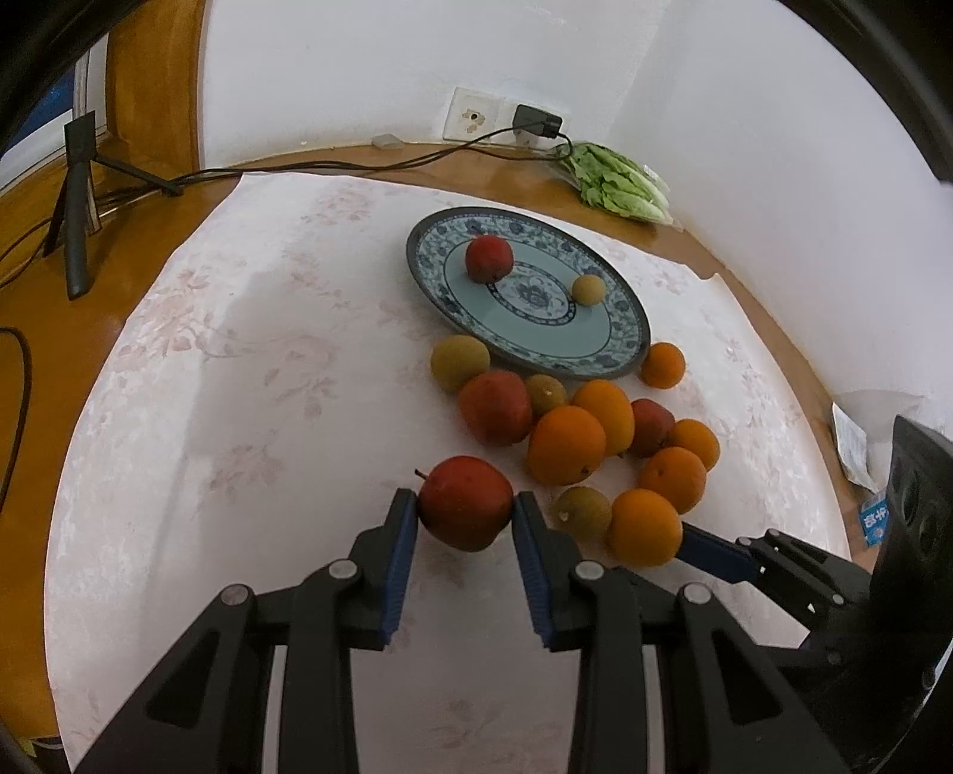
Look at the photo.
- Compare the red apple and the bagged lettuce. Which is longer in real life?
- The bagged lettuce.
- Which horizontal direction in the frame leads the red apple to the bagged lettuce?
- Right.
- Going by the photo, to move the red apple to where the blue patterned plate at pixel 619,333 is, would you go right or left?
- Right.
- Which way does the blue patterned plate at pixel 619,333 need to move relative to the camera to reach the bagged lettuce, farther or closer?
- Farther.
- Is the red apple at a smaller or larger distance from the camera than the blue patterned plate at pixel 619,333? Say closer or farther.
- Closer.
